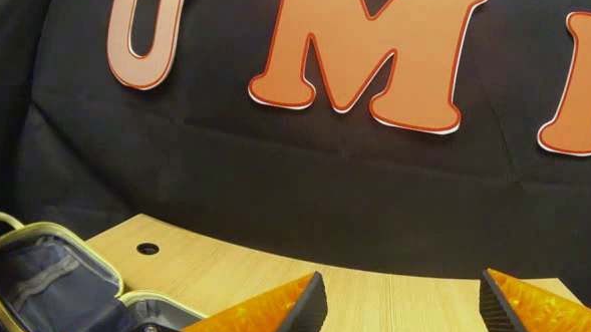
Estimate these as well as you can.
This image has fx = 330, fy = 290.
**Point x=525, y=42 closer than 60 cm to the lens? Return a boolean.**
True

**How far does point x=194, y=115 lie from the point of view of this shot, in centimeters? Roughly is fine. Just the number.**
60

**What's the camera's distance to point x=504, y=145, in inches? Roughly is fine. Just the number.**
18

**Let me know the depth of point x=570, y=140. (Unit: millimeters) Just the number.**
407

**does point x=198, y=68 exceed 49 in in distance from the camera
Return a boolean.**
False

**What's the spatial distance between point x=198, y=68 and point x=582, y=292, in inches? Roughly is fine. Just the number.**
40

